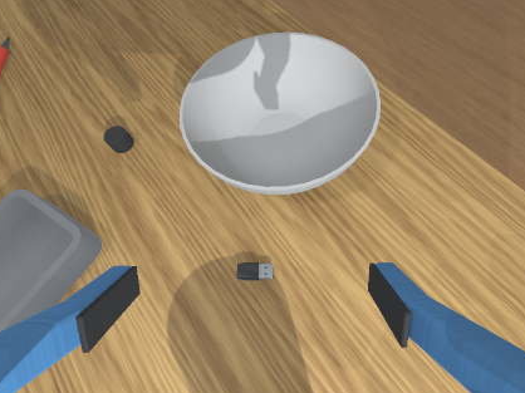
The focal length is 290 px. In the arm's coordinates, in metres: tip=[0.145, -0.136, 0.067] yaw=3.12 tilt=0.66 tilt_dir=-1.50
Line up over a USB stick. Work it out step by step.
USB stick: at (255, 271)
Where the gripper would land if it went straight down: (278, 304)
Gap right in the image ≈ -0.019 m
Gap up in the image ≈ 0.026 m
Image right, in the arm's axes = (cos(yaw), sin(yaw)) = (cos(3.12), sin(3.12)) = (-1.000, 0.022)
Image up, in the arm's axes = (-sin(yaw), cos(yaw)) = (-0.022, -1.000)
Move = gap right × image right + gap up × image up = -0.019 × (-1.000, 0.022) + 0.026 × (-0.022, -1.000) = (0.018, -0.026) m
Target = tip + move = (0.145, -0.136) + (0.018, -0.026) = (0.163, -0.162) m
Distance to move = √(0.018² + (-0.026)²) = 0.032 m
Lined up before moving (within 0.02 m)? 0.032 ≥ 0.02, so no
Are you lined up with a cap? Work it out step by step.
Cap: at (118, 139)
Where the gripper would land if it went straight down: (278, 304)
Gap right in the image ≈ -0.162 m
Gap up in the image ≈ 0.163 m
Image right, in the arm's axes = (cos(yaw), sin(yaw)) = (cos(3.12), sin(3.12)) = (-1.000, 0.022)
Image up, in the arm's axes = (-sin(yaw), cos(yaw)) = (-0.022, -1.000)
Move = gap right × image right + gap up × image up = -0.162 × (-1.000, 0.022) + 0.163 × (-0.022, -1.000) = (0.158, -0.167) m
Target = tip + move = (0.145, -0.136) + (0.158, -0.167) = (0.303, -0.303) m
Distance to move = √(0.158² + (-0.167)²) = 0.230 m
Lined up (within 0.02 m)? 0.230 ≥ 0.02, so no
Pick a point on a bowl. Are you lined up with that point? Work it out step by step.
Bowl: at (280, 112)
Where the gripper would land if it went straight down: (278, 304)
Gap right in the image ≈ 0.004 m
Gap up in the image ≈ 0.197 m
Image right, in the arm's axes = (cos(yaw), sin(yaw)) = (cos(3.12), sin(3.12)) = (-1.000, 0.022)
Image up, in the arm's axes = (-sin(yaw), cos(yaw)) = (-0.022, -1.000)
Move = gap right × image right + gap up × image up = 0.004 × (-1.000, 0.022) + 0.197 × (-0.022, -1.000) = (-0.008, -0.197) m
Target = tip + move = (0.145, -0.136) + (-0.008, -0.197) = (0.137, -0.333) m
Distance to move = √((-0.008)² + (-0.197)²) = 0.197 m
Lined up (within 0.02 m)? 0.197 ≥ 0.02, so no
